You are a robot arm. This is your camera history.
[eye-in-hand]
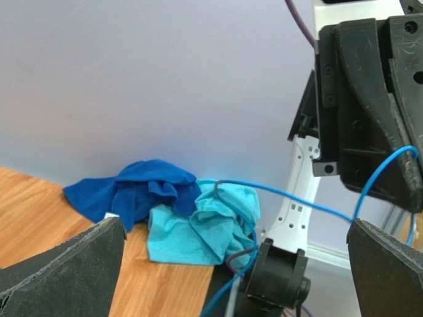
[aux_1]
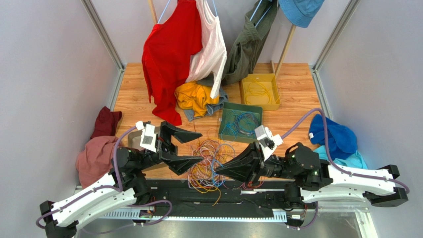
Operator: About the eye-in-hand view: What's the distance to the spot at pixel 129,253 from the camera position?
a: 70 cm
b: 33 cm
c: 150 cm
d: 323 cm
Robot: a
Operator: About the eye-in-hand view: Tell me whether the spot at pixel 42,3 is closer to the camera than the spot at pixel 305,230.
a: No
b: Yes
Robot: a
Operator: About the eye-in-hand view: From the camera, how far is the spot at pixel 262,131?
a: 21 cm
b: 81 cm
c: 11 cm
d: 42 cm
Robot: b
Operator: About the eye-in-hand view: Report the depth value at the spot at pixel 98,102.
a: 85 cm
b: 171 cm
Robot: a
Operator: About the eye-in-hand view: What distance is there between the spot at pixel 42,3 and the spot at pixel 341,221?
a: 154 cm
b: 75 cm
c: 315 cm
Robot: b
